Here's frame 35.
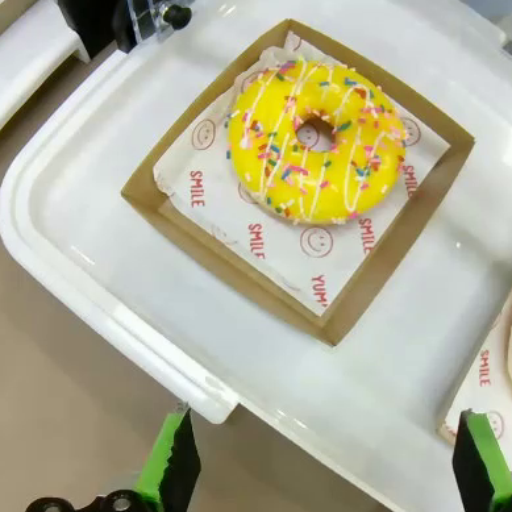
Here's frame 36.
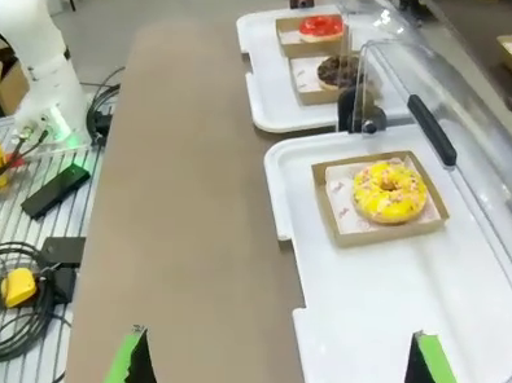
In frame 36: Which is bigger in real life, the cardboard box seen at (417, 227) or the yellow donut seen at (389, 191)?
the cardboard box
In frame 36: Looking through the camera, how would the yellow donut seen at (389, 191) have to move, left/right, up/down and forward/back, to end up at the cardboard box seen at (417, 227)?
right: 21 millimetres; down: 45 millimetres; back: 51 millimetres
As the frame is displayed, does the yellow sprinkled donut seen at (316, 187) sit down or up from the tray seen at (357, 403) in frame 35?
up
